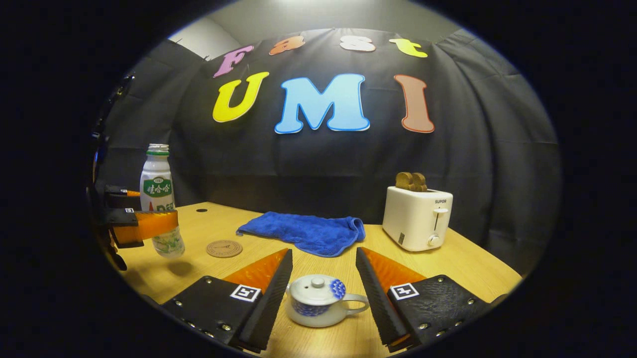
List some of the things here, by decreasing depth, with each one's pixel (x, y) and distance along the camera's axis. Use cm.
yellow letter U: [222, 112], 60.5 cm
blue letter M: [343, 92], 53.9 cm
blue towel: [322, 237], 40.1 cm
round brown coaster: [220, 248], 30.2 cm
white toaster: [417, 221], 30.1 cm

